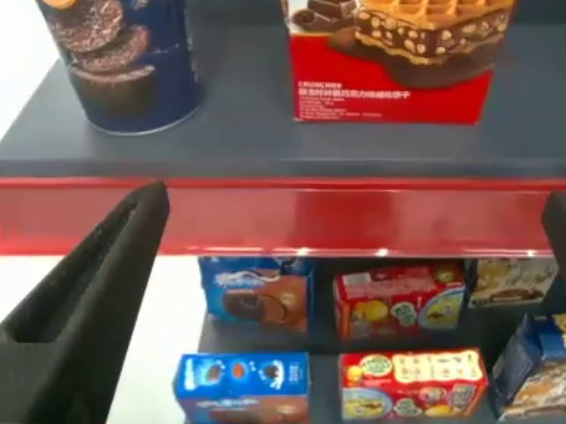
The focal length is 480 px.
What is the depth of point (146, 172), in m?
0.25
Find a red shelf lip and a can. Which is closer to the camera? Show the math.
Red shelf lip: pixel (361, 217), depth: about 24.3 cm
Can: pixel (112, 3), depth: about 20.8 cm
Compare the depths: 20.8 < 24.3
Closer to the camera: can
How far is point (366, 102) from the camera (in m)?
0.25
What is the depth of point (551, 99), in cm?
26.9
